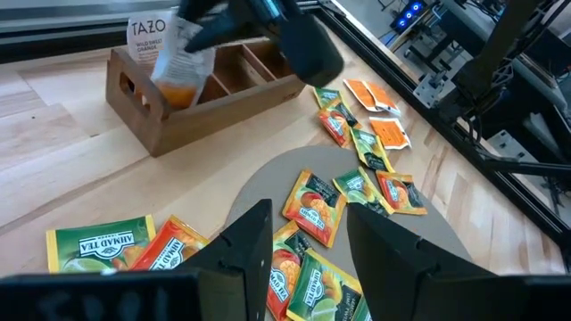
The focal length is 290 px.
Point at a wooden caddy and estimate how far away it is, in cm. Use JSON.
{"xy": [159, 121], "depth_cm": 23.5}
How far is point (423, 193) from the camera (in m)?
0.452
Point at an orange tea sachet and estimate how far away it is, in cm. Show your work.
Position in the image: (316, 203)
Opposite edges: (292, 189), (338, 223)
Size in the image = √((338 - 292)² + (223 - 189)²) = 57 px
Real size ≈ 6.4 cm
Depth = focal length × real size / size in the image = 290 × 6.4 / 57 = 32.6 cm
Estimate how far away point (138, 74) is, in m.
0.230
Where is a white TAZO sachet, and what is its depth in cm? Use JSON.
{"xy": [147, 23], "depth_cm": 23.8}
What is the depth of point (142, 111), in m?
0.246
